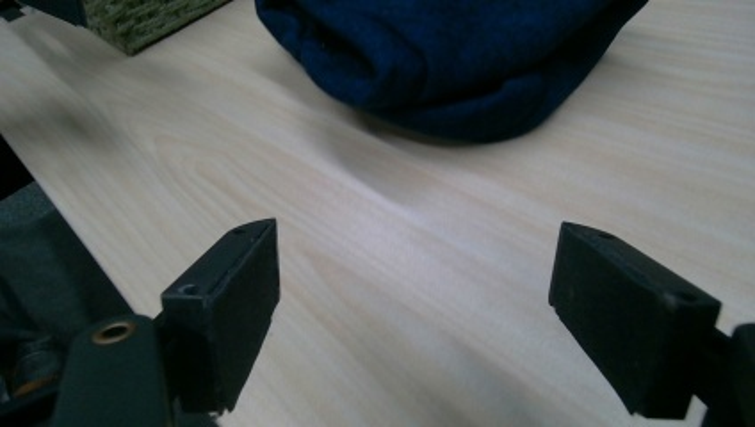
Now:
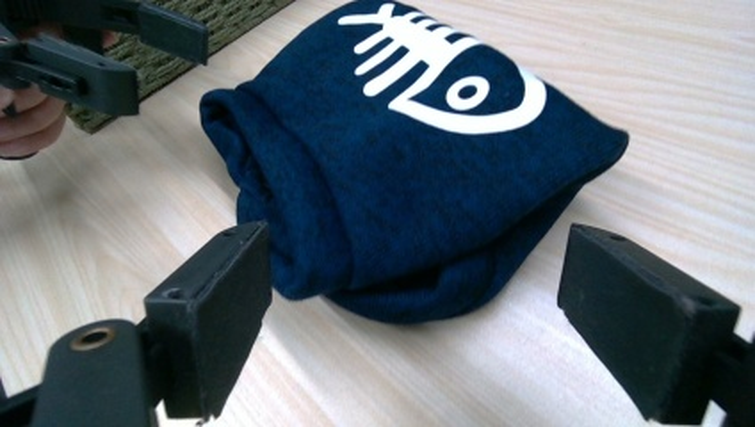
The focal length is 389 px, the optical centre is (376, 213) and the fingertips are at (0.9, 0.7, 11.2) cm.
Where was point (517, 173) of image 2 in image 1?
out of view
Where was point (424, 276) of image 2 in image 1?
[489, 85]
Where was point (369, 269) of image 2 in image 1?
[441, 73]
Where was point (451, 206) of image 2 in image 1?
[510, 26]
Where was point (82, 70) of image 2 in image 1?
out of view
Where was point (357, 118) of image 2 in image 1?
out of view
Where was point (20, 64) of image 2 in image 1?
out of view
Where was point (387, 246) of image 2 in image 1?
[456, 54]
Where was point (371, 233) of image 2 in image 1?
[441, 44]
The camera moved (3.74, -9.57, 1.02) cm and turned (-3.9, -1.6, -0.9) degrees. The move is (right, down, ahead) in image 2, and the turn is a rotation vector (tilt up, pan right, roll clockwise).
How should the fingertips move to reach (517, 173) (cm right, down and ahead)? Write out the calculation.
In image 1: out of view, so can't triangulate
Estimated depth ≈ 15.7 cm
Right of the camera = (x - centre x) · depth / focal length = (517 - 376) · 15.7 / 389 = 5.7 cm
Down from the camera = (y - centre y) · depth / focal length = (173 - 213) · 15.7 / 389 = -1.6 cm
From the fingertips = (right, down, depth) - fingertips = (5.7, -1.6, 15.7) - (0.9, 0.7, 11.2) = (4.8, -2.3, 4.5) cm
Between the fingers? no
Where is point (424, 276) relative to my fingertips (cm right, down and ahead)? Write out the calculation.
In image 1: (489, 85)
Lens distortion: small
Without the rotation = (489, 85) rotated by (3.9, 1.6, 0.9) degrees = (506, 56)
Disparity in y = 56 - 276 = -220 px
Pixels from centre = 56 - 213 = -157 px
Depth = (focal length · move down - pixels from centre · move ahead) / disparity = (389 · (-9.57) - (-157) · 1.02) / (-220) = (-3722.73 - (-160.14)) / (-220) = -3562.59 / (-220) = 16.2 cm
Right of the camera = (x - centre x) · depth / focal length = (424 - 376) · 16.2 / 389 = 2.0 cm
Down from the camera = (y - centre y) · depth / focal length = (276 - 213) · 16.2 / 389 = 2.6 cm
From the fingertips = (right, down, depth) - fingertips = (2.0, 2.6, 16.2) - (0.9, 0.7, 11.2) = (1.1, 1.9, 5.0) cm
Between the fingers? no
